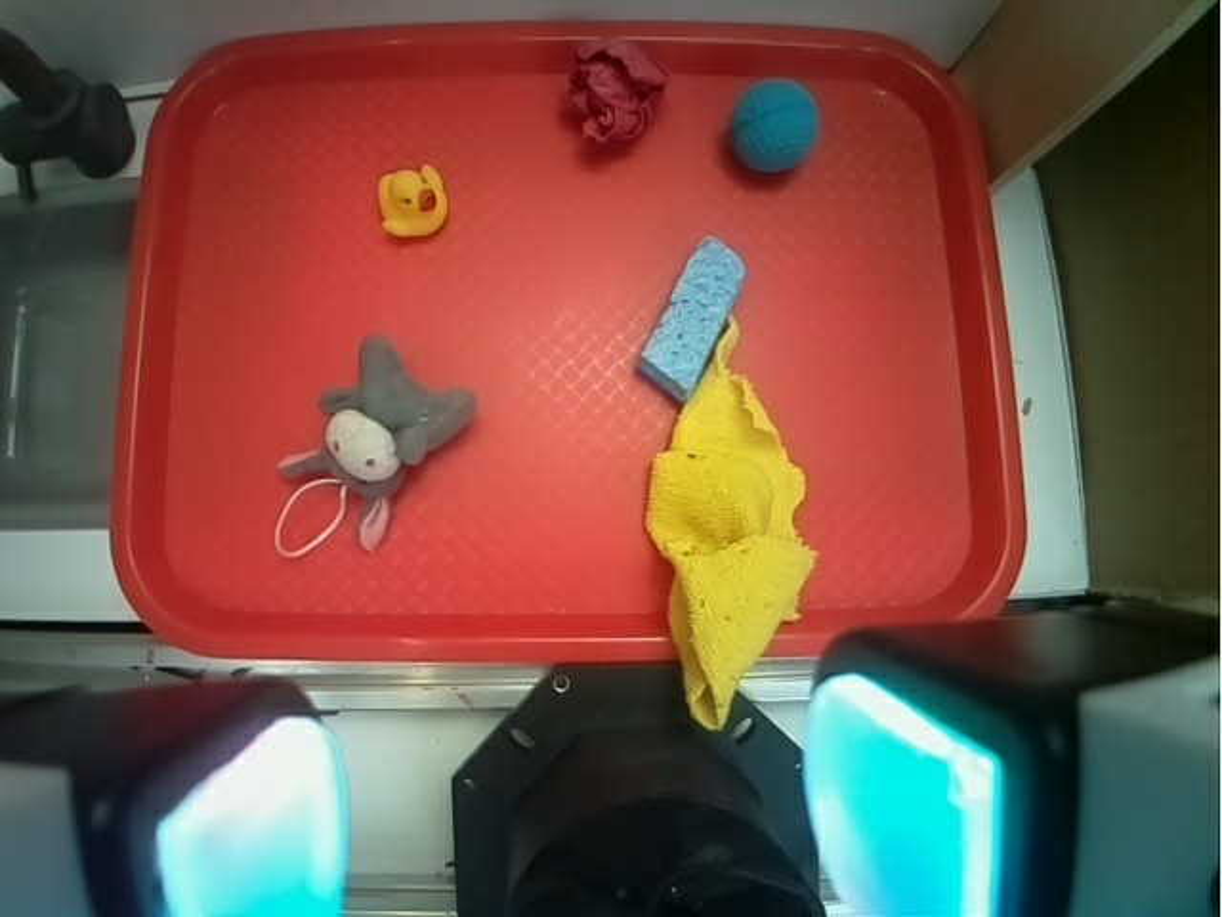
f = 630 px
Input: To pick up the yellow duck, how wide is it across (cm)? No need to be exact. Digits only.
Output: 3
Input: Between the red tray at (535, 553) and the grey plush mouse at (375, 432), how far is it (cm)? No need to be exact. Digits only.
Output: 9
